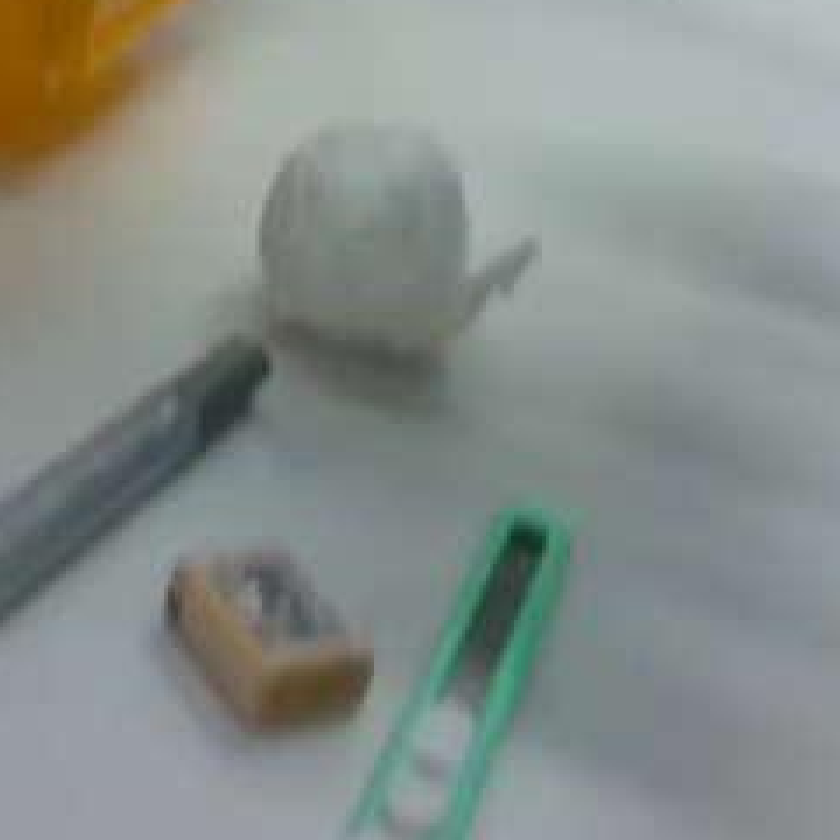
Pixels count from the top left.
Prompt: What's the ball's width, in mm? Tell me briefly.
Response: Maybe 53 mm.

